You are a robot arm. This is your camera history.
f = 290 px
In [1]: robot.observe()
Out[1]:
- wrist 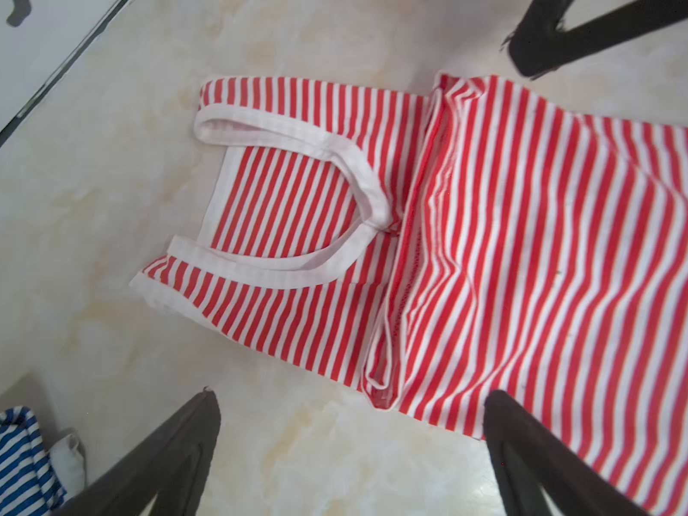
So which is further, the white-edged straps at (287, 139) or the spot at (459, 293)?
white-edged straps at (287, 139)
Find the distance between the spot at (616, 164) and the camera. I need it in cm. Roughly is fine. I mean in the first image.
18
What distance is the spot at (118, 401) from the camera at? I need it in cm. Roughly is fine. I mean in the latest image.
22
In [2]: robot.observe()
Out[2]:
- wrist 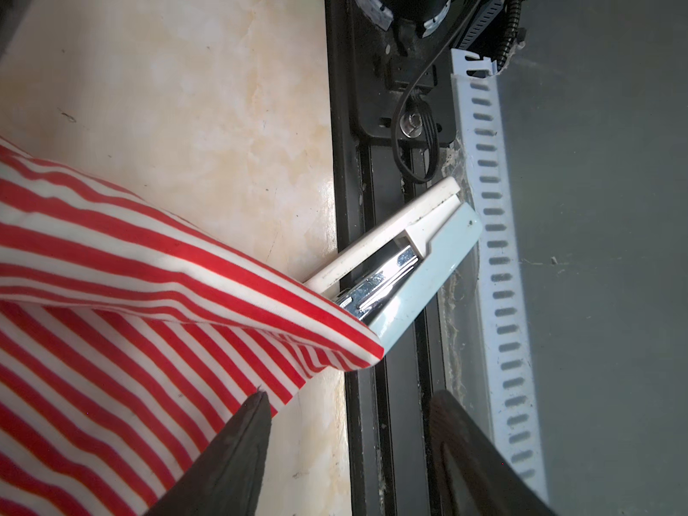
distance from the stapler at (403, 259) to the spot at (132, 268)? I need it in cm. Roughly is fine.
12
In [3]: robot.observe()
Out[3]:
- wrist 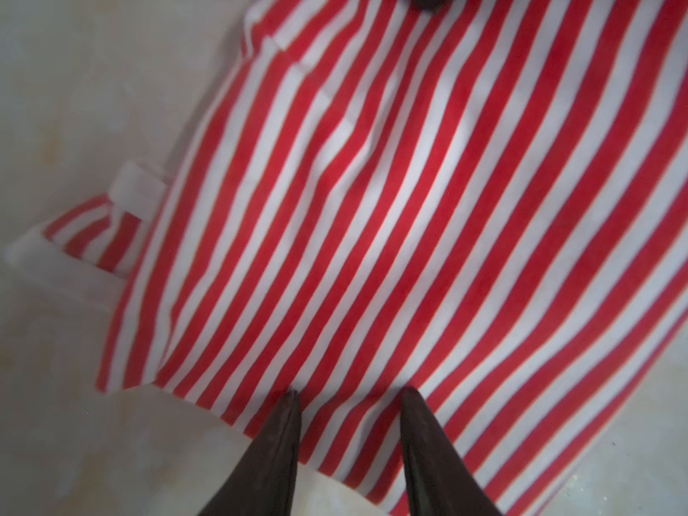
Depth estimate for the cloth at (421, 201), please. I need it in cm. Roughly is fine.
9
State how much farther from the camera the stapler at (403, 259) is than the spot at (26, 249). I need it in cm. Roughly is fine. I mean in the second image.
5
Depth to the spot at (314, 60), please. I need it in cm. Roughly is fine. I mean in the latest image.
8
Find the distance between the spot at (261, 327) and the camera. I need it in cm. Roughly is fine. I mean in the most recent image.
10
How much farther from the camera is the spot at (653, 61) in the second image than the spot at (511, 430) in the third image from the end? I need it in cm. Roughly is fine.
21
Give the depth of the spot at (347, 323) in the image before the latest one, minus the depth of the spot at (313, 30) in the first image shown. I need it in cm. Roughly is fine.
-10
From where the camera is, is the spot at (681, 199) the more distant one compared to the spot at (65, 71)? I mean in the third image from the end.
No.
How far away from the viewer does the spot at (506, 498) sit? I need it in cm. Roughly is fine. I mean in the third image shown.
10
